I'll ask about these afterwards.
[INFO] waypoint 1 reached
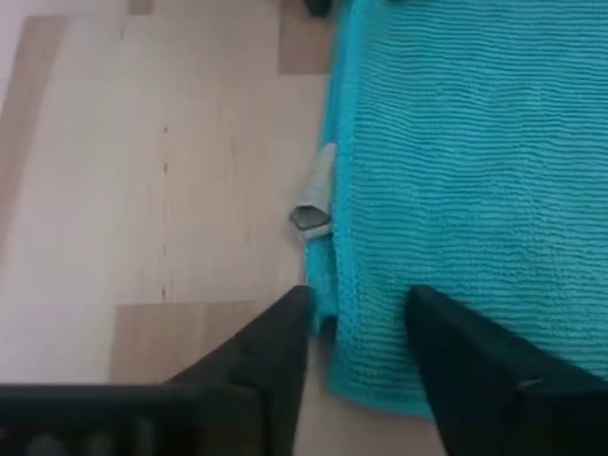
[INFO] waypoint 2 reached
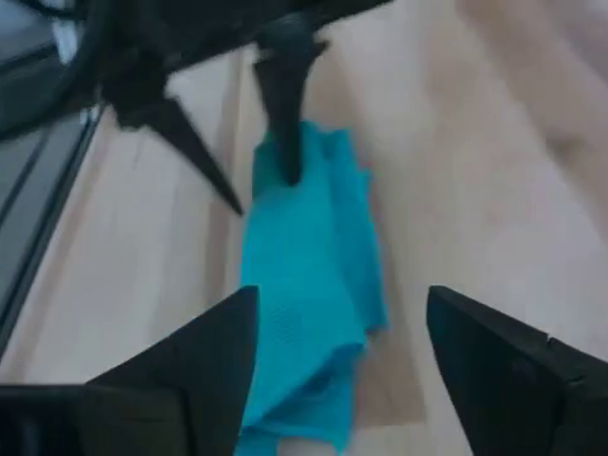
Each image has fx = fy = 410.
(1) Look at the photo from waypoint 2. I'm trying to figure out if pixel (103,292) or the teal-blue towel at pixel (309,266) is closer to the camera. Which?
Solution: the teal-blue towel at pixel (309,266)
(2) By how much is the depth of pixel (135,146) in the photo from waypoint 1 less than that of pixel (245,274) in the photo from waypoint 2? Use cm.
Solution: 8.5 cm
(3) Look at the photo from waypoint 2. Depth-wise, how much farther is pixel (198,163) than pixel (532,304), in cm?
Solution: 5.0 cm
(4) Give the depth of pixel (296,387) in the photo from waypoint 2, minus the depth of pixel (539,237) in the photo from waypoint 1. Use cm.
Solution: 5.3 cm
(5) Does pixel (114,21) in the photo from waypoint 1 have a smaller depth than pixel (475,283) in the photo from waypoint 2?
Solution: yes
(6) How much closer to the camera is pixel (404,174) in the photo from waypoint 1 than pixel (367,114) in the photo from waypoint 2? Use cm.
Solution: 16.0 cm
